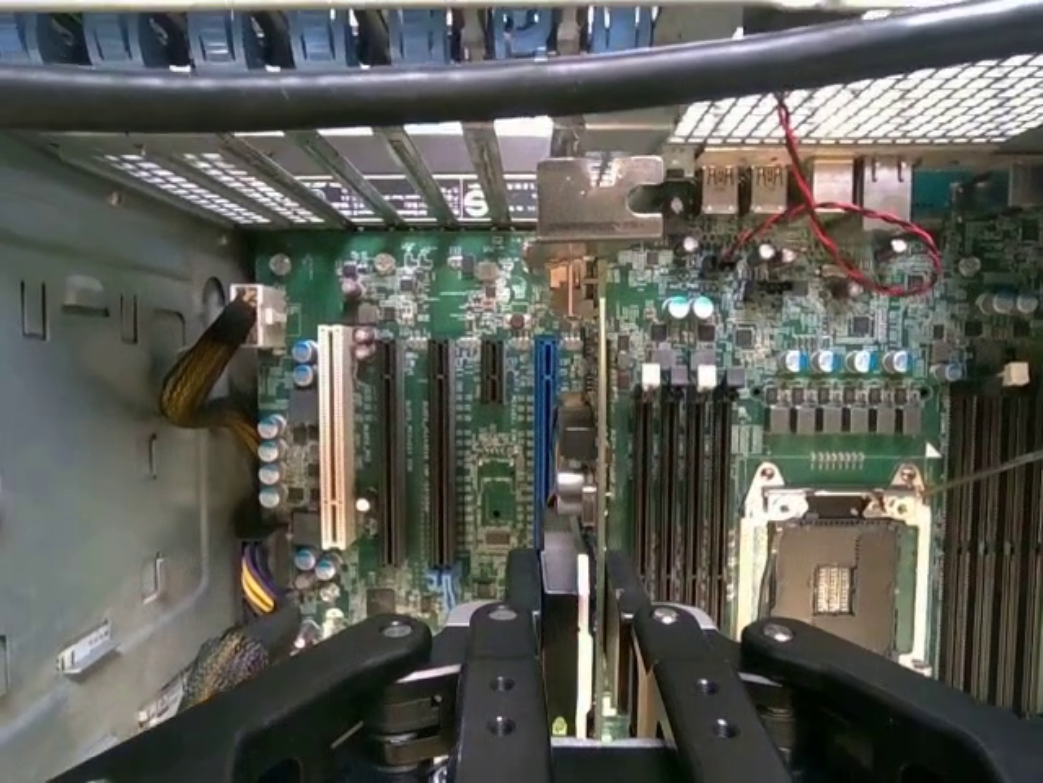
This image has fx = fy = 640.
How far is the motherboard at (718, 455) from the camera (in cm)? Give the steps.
Real size ≈ 29.4 cm
Edges: (259, 455), (1011, 455)
Size in the image = 1011 - 259 = 752 px
Distance from the camera = focal length × real size / size in the image = 640 × 29.4 / 752 = 25.0 cm
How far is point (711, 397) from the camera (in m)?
0.245
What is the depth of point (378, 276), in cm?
25.4
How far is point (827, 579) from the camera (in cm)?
25.4
